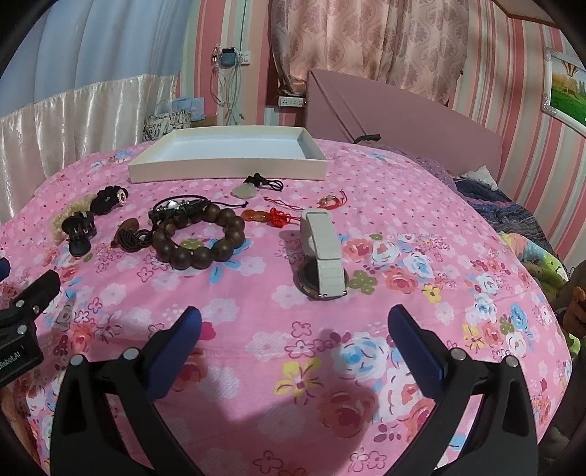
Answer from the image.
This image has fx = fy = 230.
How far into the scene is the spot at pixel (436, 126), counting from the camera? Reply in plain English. The spot at pixel (436, 126) sits 125 cm from the camera.
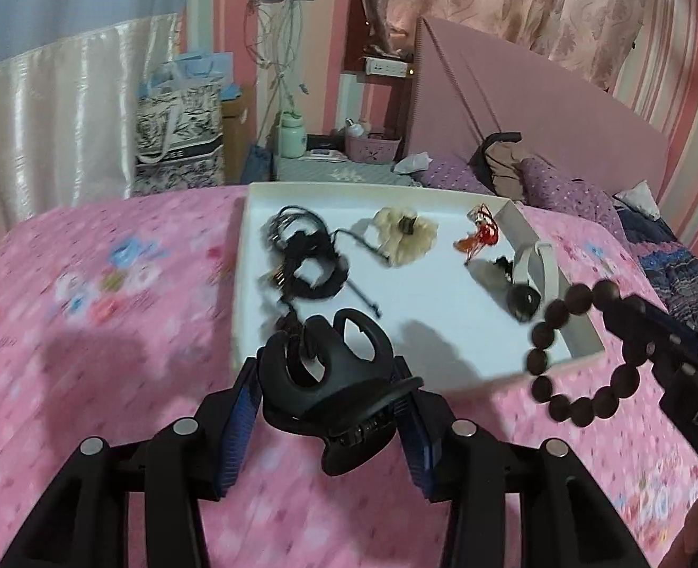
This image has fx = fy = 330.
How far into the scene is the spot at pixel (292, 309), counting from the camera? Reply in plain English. The spot at pixel (292, 309) sits 25 cm from the camera.
